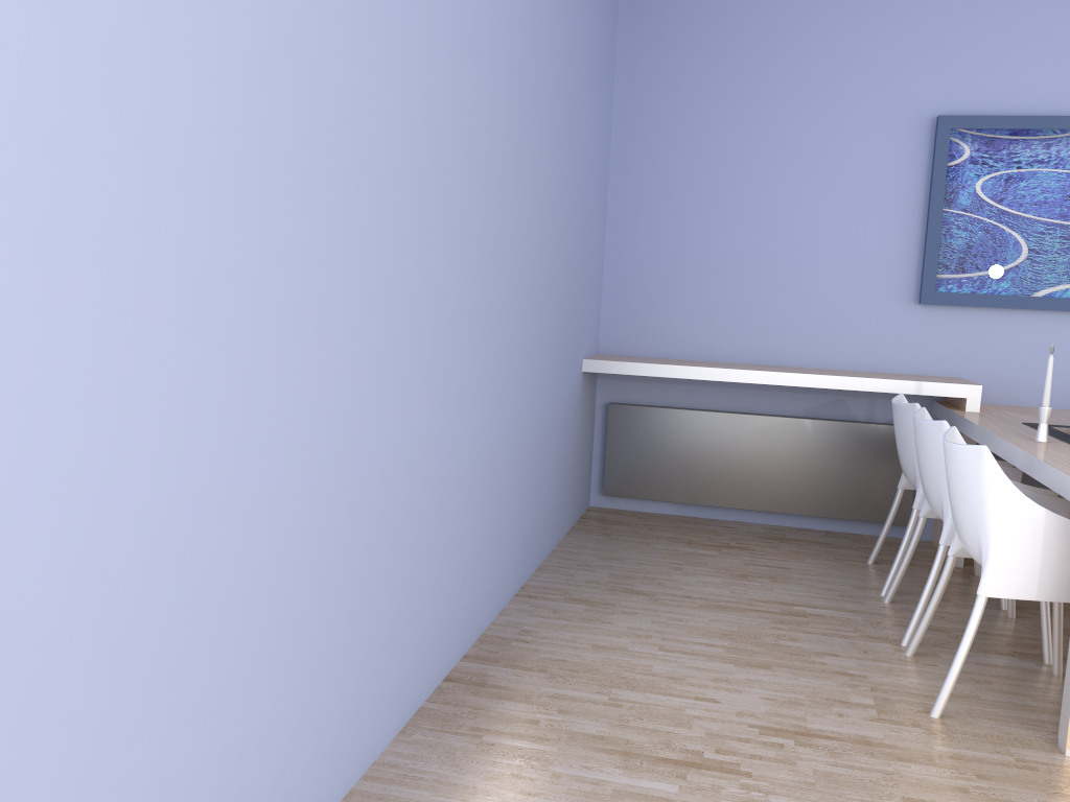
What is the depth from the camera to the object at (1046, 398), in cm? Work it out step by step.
Edges: (1052, 345), (1041, 442)
Real span parallel to the image plane ≈ 34.2 cm
Span in pixels = √((1052 − 1041)² + (442 − 345)²) = 98 px
Focal length ≈ 930 px
Distance from the camera = focal length × real span ÷ span in pixels = 930 × 34.2 ÷ 98 = 324.6 cm
